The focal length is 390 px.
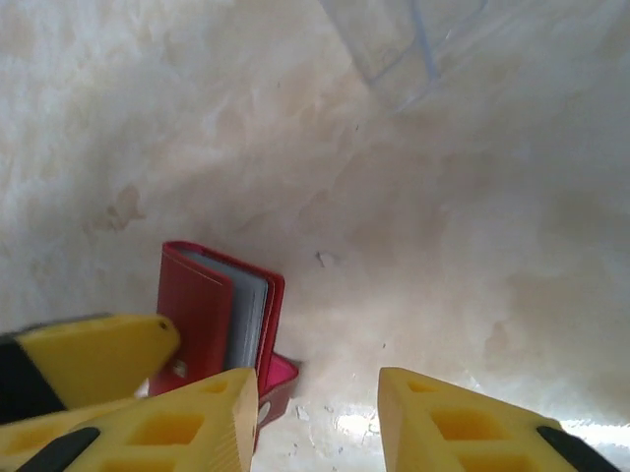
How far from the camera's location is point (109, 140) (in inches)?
10.47

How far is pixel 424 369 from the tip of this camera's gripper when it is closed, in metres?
0.08

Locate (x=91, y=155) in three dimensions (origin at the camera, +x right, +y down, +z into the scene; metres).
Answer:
(-0.163, -0.061, 0.279)

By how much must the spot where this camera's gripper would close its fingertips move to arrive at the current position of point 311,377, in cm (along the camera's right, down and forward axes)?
(-0.2, 3.0, 9.2)

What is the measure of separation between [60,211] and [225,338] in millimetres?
222

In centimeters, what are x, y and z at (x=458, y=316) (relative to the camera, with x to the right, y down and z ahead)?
(5.5, 2.9, 14.7)

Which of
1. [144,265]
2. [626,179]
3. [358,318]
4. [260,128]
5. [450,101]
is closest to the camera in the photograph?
[626,179]

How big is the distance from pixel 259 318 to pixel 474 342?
0.09m

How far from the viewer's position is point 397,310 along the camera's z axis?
0.16 m

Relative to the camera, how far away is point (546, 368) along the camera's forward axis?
13.2cm

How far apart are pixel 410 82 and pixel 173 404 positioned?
0.14 meters

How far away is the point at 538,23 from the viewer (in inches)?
5.05

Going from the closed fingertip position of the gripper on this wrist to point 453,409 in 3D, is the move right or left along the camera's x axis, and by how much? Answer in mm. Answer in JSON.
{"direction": "right", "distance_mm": 25}

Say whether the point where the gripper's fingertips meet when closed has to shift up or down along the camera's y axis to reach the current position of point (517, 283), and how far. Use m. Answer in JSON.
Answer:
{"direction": "up", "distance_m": 0.020}

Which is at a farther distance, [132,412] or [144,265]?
[144,265]

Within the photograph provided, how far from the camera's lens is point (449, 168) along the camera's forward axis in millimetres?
146

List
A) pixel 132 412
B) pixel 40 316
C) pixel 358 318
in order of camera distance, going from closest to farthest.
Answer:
1. pixel 132 412
2. pixel 358 318
3. pixel 40 316

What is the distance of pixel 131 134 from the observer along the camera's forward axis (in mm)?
252

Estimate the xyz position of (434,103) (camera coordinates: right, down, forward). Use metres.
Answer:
(0.046, -0.052, 0.148)

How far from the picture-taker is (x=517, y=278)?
136 millimetres

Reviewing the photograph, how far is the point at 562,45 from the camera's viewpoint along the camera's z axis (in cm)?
12.5

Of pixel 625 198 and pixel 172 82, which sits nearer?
pixel 625 198

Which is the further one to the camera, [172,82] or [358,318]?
[172,82]

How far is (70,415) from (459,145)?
0.485 feet

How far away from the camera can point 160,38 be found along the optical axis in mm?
231

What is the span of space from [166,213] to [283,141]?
0.314 ft
